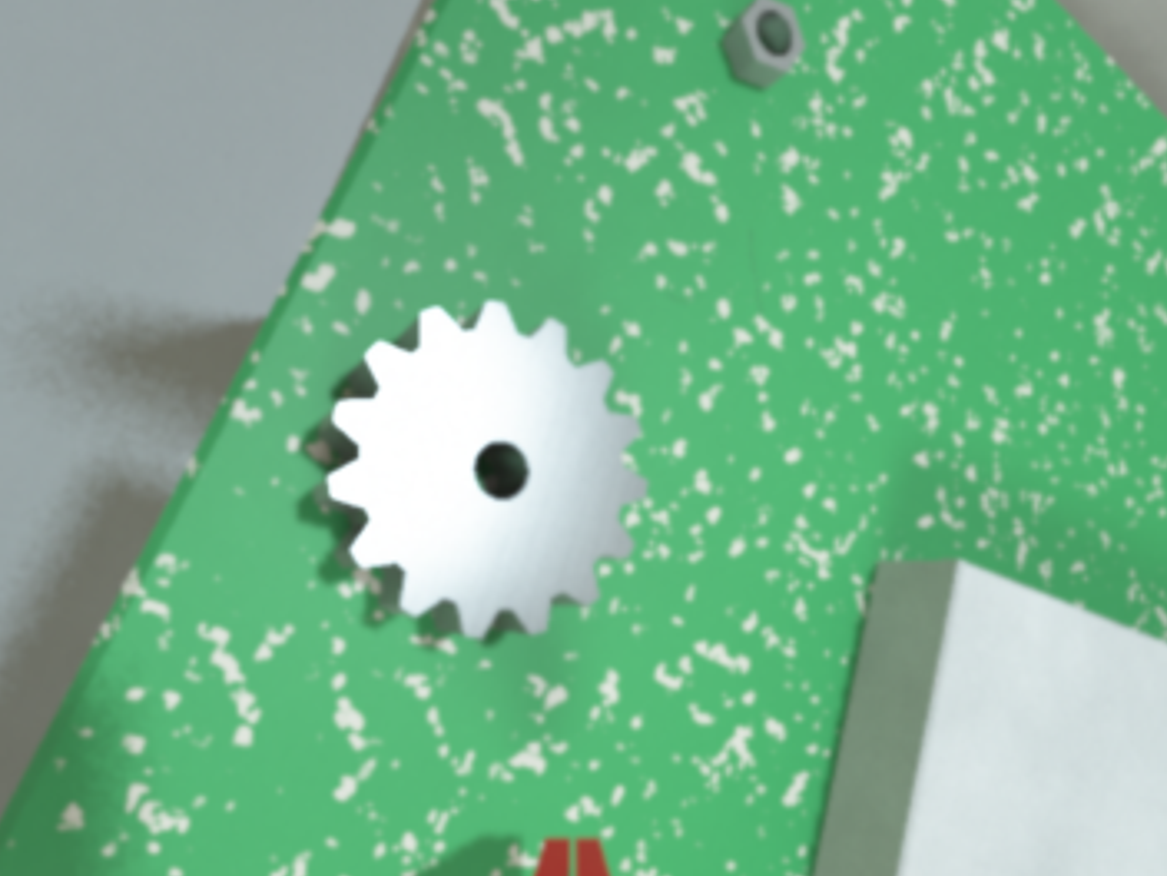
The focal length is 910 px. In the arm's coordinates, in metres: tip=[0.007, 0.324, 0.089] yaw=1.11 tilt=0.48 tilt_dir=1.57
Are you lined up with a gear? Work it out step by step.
Gear: at (432, 486)
Spot straight below the gripper: (525, 838)
Error right in the image: about -0.021 m
Error up in the image: about 0.058 m
Image right, in the arm's axes = (cos(yaw), sin(yaw)) = (cos(1.11), sin(1.11)) = (0.445, 0.896)
Image up, in the arm's axes = (-sin(yaw), cos(yaw)) = (-0.896, 0.445)
Move = error right * image right + error up * image up = -0.021 * (0.445, 0.896) + 0.058 * (-0.896, 0.445) = (-0.061, 0.007) m
Target = tip + move = (0.007, 0.324) + (-0.061, 0.007) = (-0.054, 0.331) m
Length of the move = sqrt((-0.061)^2 + 0.007^2) = 0.061 m
Lined up (within 0.02 m)? 0.061 >= 0.02, so no
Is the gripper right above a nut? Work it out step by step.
Nut: at (774, 34)
Spot straight below the gripper: (525, 838)
Error right in the image: about 0.050 m
Error up in the image: about 0.151 m
Image right, in the arm's axes = (cos(yaw), sin(yaw)) = (cos(1.11), sin(1.11)) = (0.445, 0.896)
Image up, in the arm's axes = (-sin(yaw), cos(yaw)) = (-0.896, 0.445)
Move = error right * image right + error up * image up = 0.050 * (0.445, 0.896) + 0.151 * (-0.896, 0.445) = (-0.113, 0.112) m
Target = tip + move = (0.007, 0.324) + (-0.113, 0.112) = (-0.106, 0.436) m
Length of the move = sqrt((-0.113)^2 + 0.112^2) = 0.159 m
Lined up (within 0.02 m)? 0.159 >= 0.02, so no
